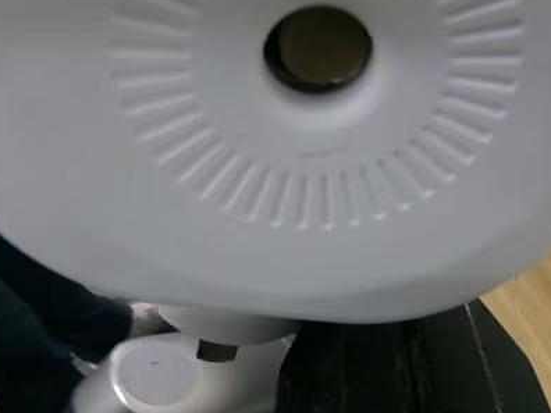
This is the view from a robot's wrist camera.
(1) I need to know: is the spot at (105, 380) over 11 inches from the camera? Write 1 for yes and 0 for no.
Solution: 1
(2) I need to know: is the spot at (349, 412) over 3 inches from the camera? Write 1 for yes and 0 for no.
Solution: 0
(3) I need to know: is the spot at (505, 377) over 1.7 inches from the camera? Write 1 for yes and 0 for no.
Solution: 1
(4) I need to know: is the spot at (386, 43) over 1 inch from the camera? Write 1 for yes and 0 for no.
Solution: 1
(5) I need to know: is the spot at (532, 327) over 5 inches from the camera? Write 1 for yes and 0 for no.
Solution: 1
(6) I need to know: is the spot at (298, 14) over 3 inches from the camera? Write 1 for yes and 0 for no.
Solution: 0
